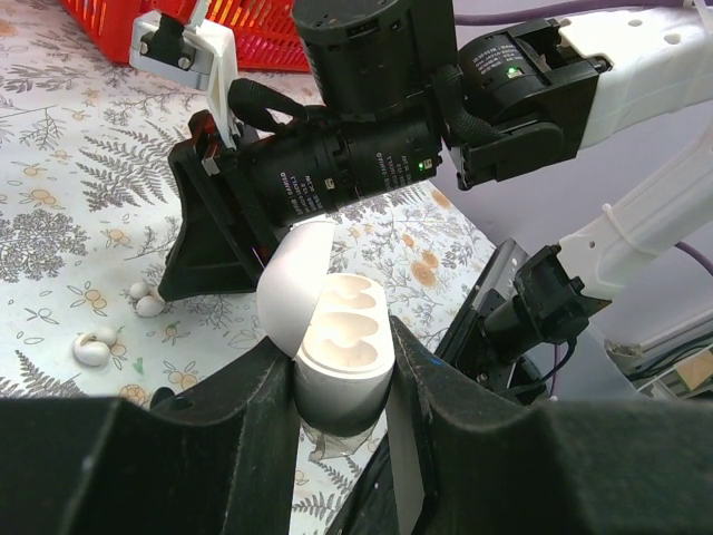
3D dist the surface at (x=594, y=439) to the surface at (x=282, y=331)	2.9 inches
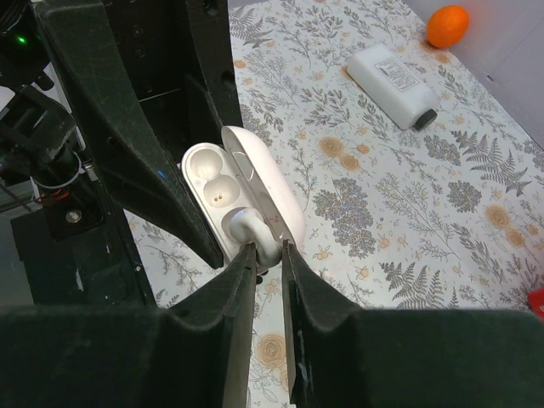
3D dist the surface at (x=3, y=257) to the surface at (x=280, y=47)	22.2 inches
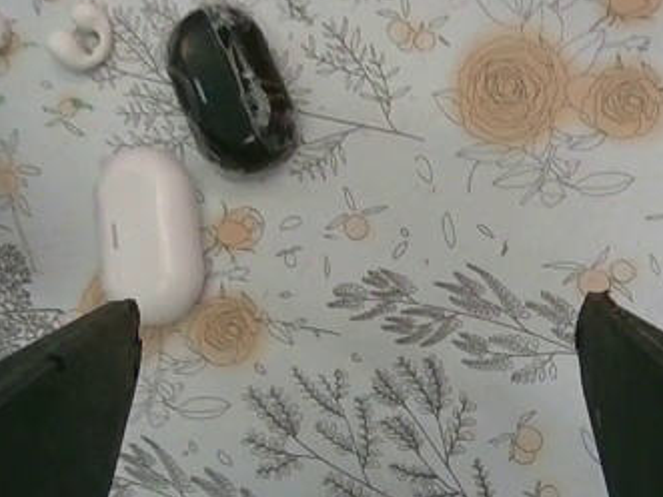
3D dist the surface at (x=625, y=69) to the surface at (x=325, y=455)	7.1 inches
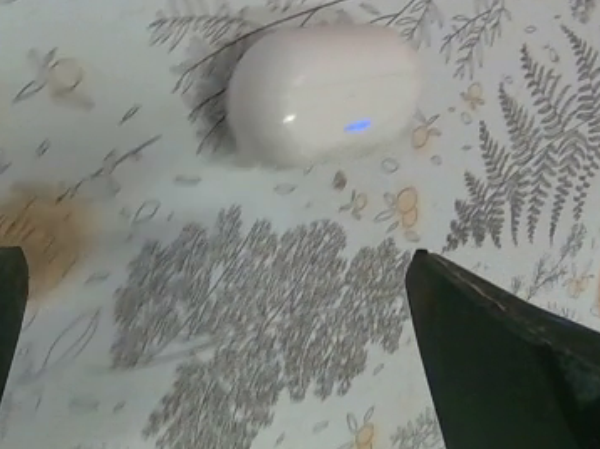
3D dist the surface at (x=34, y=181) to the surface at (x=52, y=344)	1.8 inches
